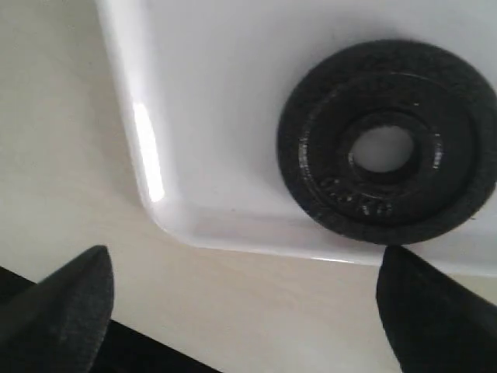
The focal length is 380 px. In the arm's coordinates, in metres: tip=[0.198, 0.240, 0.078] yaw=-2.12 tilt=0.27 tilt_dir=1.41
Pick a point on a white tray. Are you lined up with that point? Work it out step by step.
White tray: at (207, 70)
Spot straight below the gripper: (280, 177)
Error right in the image: about -0.039 m
Error up in the image: about 0.043 m
Image right, in the arm's axes = (cos(yaw), sin(yaw)) = (cos(-2.12), sin(-2.12)) = (-0.522, -0.853)
Image up, in the arm's axes = (-sin(yaw), cos(yaw)) = (0.853, -0.522)
Move = error right * image right + error up * image up = -0.039 * (-0.522, -0.853) + 0.043 * (0.853, -0.522) = (0.057, 0.011) m
Target = tip + move = (0.198, 0.240) + (0.057, 0.011) = (0.255, 0.251) m
Length of the move = sqrt(0.057^2 + 0.011^2) = 0.058 m
Lined up (within 0.02 m)? 0.058 >= 0.02, so no
